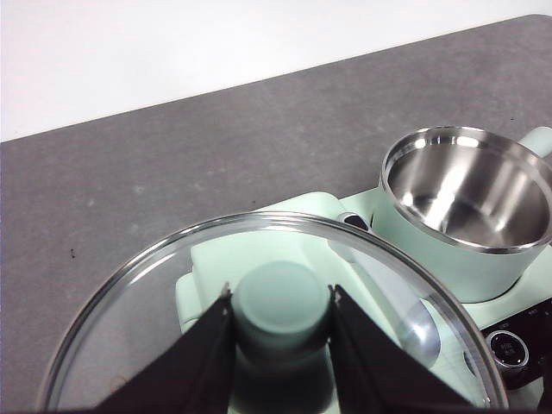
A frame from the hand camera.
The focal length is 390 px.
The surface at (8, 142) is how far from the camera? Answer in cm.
~62 cm

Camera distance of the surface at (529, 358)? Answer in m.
~0.33 m

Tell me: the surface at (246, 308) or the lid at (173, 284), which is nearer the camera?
the surface at (246, 308)

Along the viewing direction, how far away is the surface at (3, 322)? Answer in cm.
~42 cm

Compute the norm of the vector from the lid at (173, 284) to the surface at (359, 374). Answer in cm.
~12 cm

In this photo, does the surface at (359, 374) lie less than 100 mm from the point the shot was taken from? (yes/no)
yes

